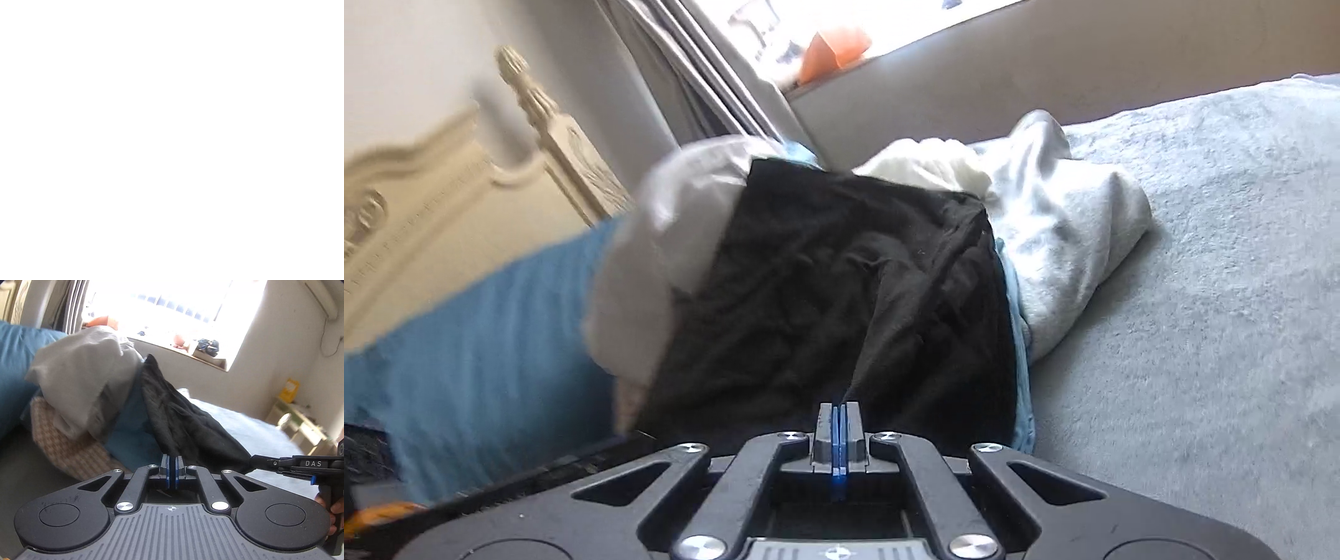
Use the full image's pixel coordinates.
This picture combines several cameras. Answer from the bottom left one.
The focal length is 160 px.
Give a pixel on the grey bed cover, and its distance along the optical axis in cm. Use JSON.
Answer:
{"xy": [247, 426], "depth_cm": 71.1}

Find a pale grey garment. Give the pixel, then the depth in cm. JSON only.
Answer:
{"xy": [86, 383], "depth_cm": 21.1}

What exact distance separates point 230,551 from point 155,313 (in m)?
1.83

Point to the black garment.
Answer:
[182, 422]

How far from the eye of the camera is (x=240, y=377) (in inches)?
54.53

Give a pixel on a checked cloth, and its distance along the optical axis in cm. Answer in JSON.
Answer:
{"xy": [71, 452], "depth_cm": 20.7}

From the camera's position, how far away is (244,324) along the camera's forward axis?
1205 mm

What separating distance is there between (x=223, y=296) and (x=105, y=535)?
202.1cm

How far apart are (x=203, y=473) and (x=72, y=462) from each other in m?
0.21

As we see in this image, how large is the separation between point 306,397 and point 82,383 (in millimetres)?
2044

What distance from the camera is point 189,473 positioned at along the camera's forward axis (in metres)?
0.10

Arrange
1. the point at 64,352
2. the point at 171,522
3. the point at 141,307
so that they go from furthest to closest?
the point at 141,307
the point at 64,352
the point at 171,522

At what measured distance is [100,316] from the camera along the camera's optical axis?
43.19 inches

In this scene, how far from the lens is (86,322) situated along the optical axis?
39.97 inches

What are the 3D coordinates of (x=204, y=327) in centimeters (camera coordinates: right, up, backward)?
(32.7, 104.3, -154.2)

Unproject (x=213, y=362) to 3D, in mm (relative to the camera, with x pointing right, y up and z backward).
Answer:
(349, 548, -1395)

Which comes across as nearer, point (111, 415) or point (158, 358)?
point (111, 415)

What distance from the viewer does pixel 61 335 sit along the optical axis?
366 mm

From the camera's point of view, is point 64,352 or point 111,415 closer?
point 64,352

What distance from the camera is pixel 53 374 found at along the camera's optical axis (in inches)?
7.12

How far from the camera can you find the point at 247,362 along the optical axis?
132.7 cm
